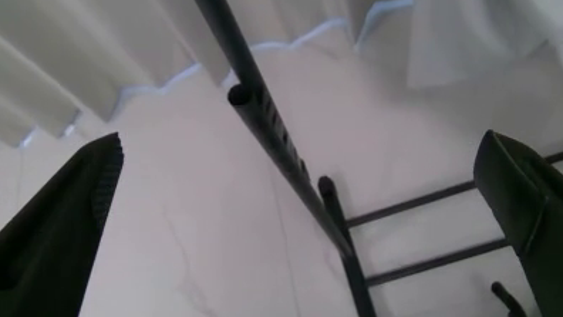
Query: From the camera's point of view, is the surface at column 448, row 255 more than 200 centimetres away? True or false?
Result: false
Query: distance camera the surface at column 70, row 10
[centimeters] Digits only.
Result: 111.2
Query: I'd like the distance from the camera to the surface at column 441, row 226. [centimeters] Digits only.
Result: 106.2
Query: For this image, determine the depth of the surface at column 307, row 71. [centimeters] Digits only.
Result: 132.3
